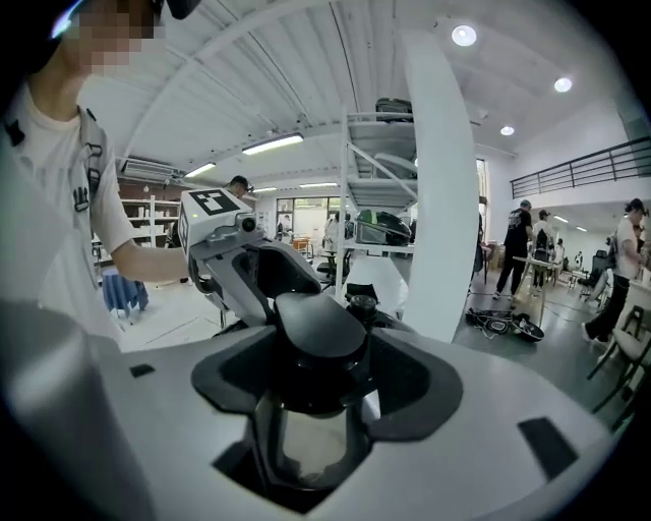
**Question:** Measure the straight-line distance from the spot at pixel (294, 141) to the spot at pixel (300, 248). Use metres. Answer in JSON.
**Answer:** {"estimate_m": 3.38}

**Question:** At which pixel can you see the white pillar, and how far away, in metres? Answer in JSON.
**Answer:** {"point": [439, 184], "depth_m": 0.57}

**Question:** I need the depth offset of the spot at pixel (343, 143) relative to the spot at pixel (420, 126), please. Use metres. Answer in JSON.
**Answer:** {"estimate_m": 0.26}

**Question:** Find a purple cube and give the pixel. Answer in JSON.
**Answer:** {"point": null}

